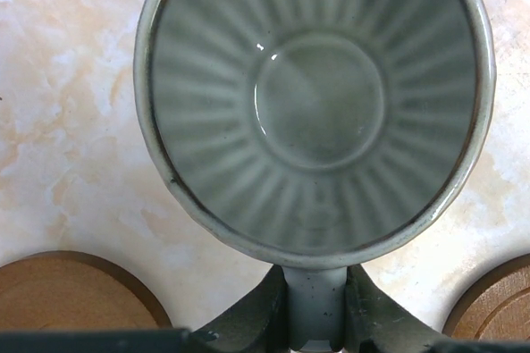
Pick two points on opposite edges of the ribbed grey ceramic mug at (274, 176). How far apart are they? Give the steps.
Physical size ≈ 8.4 cm
Edges: (163, 176), (466, 176)
Size in pixels = 466 - 163 = 303 px
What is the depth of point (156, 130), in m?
0.108
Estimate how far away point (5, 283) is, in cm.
18.4
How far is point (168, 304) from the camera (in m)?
0.195
